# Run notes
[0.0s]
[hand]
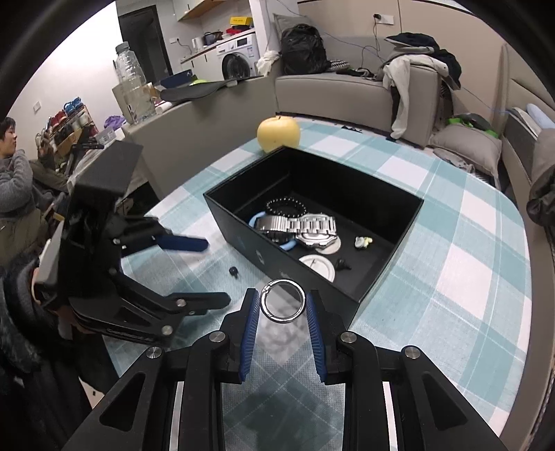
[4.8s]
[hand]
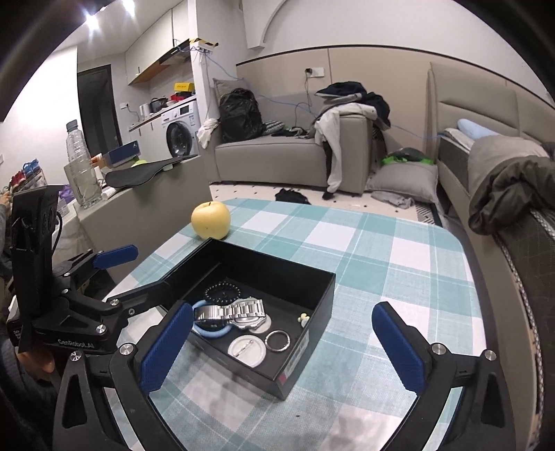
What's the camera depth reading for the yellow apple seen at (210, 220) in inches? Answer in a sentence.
The yellow apple seen at (210, 220) appears at a camera distance of 14.2 inches.
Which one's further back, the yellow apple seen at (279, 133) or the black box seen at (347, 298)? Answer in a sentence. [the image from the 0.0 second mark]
Of the pair the yellow apple seen at (279, 133) and the black box seen at (347, 298), the one farther out is the yellow apple.
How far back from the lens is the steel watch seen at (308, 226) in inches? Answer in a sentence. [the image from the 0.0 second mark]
The estimated depth of the steel watch seen at (308, 226) from the camera is 8.8 inches.
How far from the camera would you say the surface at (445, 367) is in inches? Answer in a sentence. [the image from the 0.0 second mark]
The surface at (445, 367) appears at a camera distance of 4.9 inches.
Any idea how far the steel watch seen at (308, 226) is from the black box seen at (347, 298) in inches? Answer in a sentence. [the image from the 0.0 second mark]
Going straight from the steel watch seen at (308, 226) to the black box seen at (347, 298) covers 4.6 inches.
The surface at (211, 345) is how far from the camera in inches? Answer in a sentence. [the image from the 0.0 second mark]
The distance between the lens and the surface at (211, 345) is 2.8 inches.
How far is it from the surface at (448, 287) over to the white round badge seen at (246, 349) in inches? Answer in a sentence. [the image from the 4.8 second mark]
Taking depth into account, the surface at (448, 287) and the white round badge seen at (246, 349) are 11.4 inches apart.
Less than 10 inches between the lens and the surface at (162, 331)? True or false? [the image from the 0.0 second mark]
true
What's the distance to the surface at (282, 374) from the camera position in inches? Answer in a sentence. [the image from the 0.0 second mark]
The surface at (282, 374) is at a depth of 5.9 inches.
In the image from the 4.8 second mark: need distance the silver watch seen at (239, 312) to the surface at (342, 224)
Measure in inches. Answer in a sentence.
As the crow flies, the silver watch seen at (239, 312) to the surface at (342, 224) is 10.4 inches.
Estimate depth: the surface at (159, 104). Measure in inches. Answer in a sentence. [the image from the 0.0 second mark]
The surface at (159, 104) has a depth from the camera of 13.6 inches.
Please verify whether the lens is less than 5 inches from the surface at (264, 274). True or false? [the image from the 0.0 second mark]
false
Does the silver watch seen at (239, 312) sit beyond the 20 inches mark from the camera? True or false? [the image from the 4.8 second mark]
false
